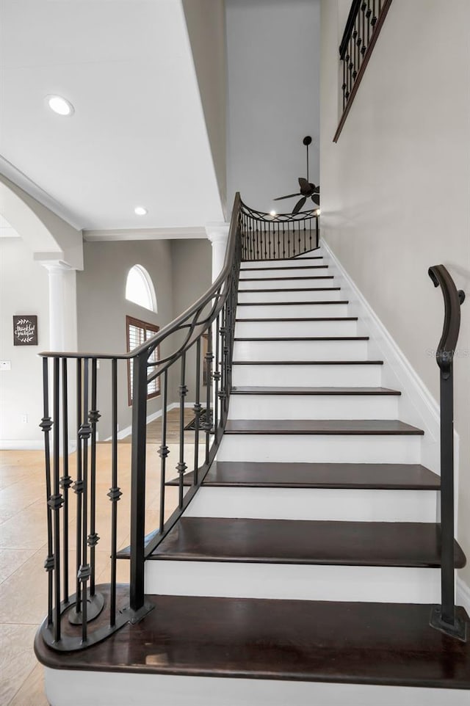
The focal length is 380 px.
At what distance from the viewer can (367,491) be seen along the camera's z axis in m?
1.69

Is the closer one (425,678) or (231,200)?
(425,678)

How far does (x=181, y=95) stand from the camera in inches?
101

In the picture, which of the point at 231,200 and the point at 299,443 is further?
the point at 231,200

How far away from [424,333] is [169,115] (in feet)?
7.56

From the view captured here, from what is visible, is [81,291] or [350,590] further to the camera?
[81,291]

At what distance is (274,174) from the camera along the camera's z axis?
739cm

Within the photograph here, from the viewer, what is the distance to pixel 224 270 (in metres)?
2.33

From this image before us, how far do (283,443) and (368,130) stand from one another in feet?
7.76

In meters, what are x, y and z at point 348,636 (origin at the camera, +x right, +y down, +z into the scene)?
(0.38, 0.96, 1.30)

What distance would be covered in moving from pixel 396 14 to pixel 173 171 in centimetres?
200

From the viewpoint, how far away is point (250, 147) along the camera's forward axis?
7051 millimetres

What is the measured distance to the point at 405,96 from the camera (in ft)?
6.89

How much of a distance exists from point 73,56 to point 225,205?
8.31 feet

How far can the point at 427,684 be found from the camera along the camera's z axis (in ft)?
3.76

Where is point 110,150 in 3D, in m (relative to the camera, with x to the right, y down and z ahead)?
(-1.02, -1.66, 3.13)

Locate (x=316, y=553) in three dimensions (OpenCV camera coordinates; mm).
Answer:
(314, 769, 1467)

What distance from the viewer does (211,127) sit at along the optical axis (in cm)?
334

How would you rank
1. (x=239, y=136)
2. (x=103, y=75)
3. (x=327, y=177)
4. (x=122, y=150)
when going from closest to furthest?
(x=103, y=75)
(x=122, y=150)
(x=327, y=177)
(x=239, y=136)

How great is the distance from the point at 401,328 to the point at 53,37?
8.29ft

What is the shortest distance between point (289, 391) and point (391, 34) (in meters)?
2.25

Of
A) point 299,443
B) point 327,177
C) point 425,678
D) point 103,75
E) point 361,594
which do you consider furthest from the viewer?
point 327,177

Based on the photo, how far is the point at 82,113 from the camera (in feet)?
8.83
